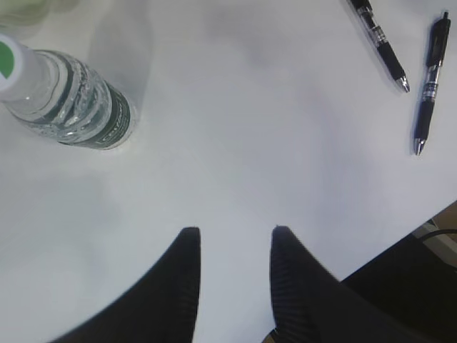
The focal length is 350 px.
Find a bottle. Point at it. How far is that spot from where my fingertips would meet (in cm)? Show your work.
Where the fingertips would meet: pixel (235, 251), depth: about 12.0 cm
Bottle: pixel (54, 94), depth: about 21.8 cm
Forward = object depth - fingertip depth = 21.8 - 12.0 = 9.8 cm
Right of the fingertips: about -10.9 cm
Down from the fingertips: about -7.1 cm
Distance = sqrt(forward^2 + right^2 + down^2) = sqrt(9.8^2 + (-10.9)^2 + (-7.1)^2) = 16.3 cm
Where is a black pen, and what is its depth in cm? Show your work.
Pixel: (440, 28)
Opposite edges: (417, 154), (442, 18)
Apparent span = sqrt((442 - 417)^2 + (154 - 18)^2) = 138 px
True span: about 13.9 cm
Distance from the camera = focal length * true span / apparent span = 350 * 13.9 / 138 = 35.3 cm
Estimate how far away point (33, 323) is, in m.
0.349
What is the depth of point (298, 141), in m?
0.359
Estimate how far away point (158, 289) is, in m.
0.081
